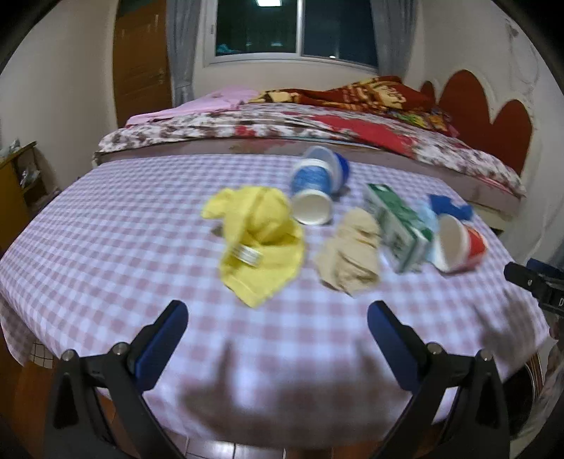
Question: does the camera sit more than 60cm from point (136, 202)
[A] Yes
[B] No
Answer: B

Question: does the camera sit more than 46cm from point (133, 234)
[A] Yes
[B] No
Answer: B

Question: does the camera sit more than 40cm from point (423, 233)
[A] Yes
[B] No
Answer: B

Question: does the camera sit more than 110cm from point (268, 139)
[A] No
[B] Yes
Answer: A

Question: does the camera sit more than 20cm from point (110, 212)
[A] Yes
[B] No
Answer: A

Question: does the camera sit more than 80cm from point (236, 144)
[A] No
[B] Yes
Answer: A

